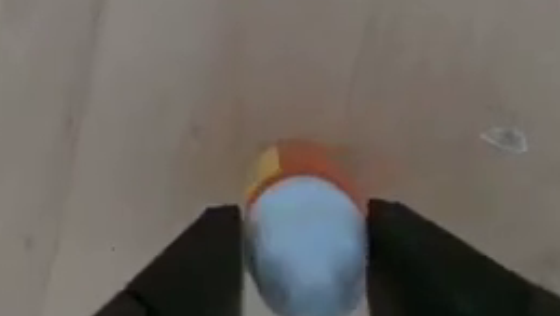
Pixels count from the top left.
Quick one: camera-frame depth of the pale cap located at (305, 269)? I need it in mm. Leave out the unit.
93
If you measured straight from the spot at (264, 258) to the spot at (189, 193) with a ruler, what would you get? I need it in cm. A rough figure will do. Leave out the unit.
4
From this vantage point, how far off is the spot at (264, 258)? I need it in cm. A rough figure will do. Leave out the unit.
10
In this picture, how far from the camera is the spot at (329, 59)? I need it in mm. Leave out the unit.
126
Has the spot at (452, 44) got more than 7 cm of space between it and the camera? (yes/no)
Yes.
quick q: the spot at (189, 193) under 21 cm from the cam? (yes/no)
Yes.
